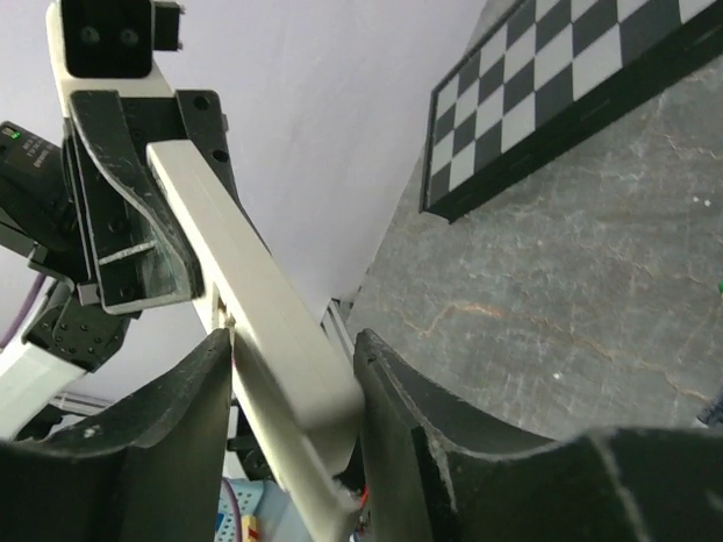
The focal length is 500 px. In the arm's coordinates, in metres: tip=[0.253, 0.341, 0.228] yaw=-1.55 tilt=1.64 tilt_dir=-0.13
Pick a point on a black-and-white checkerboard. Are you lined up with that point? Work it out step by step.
Black-and-white checkerboard: at (563, 43)
Where the gripper would land if lowered straight down: (293, 337)
Gap right in the image ≈ 0.079 m
Gap up in the image ≈ 0.284 m
Image right, in the arm's axes = (cos(yaw), sin(yaw)) = (cos(-1.55), sin(-1.55)) = (0.021, -1.000)
Image up, in the arm's axes = (-sin(yaw), cos(yaw)) = (1.000, 0.021)
Move = gap right × image right + gap up × image up = 0.079 × (0.021, -1.000) + 0.284 × (1.000, 0.021) = (0.286, -0.073) m
Target = tip + move = (0.253, 0.341) + (0.286, -0.073) = (0.539, 0.268) m
Distance to move = √(0.286² + (-0.073)²) = 0.295 m
Lined up (within 0.02 m)? 0.295 ≥ 0.02, so no
